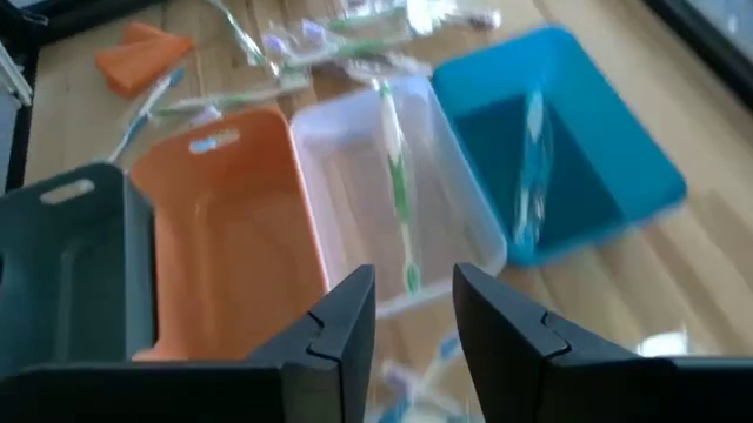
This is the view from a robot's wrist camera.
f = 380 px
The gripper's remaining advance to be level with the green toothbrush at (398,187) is 210 mm.
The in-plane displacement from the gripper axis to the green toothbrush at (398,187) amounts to 1 mm right and 37 mm down.
